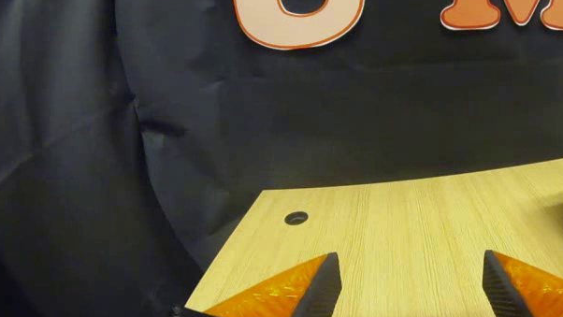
> Length of the straight line joining pixel <510, 7> and pixel <242, 125>, in centimeters?
62.7 cm
> What depth does the camera see pixel <316, 59> at, in centimeters?
54.5 cm
> Say the depth of pixel <258, 127>. Report lengths in centimeters.
67.5 cm
> Say the depth of pixel <354, 44>. Report lengths in centimeters.
50.6 cm
> Which one's further back, pixel <510, 7> or pixel <449, 211>?
Pixel <449, 211>
